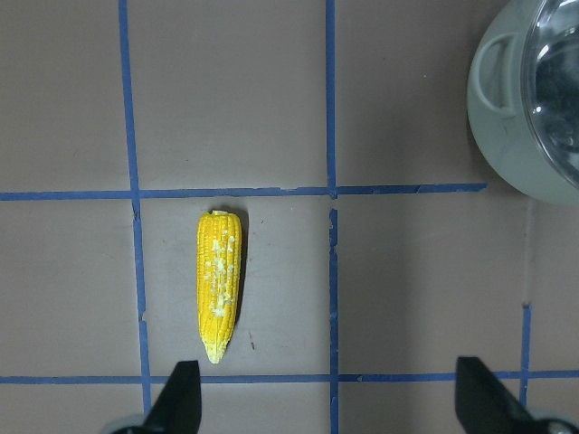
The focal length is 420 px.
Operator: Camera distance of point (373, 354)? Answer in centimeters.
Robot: 53.1 cm
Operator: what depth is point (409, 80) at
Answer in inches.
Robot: 19.3 in
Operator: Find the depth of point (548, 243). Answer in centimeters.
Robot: 51.0 cm
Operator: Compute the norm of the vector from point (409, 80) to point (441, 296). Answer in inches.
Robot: 10.4 in
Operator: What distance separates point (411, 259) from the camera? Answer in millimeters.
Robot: 515 mm
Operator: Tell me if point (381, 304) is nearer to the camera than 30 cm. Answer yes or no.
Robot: no
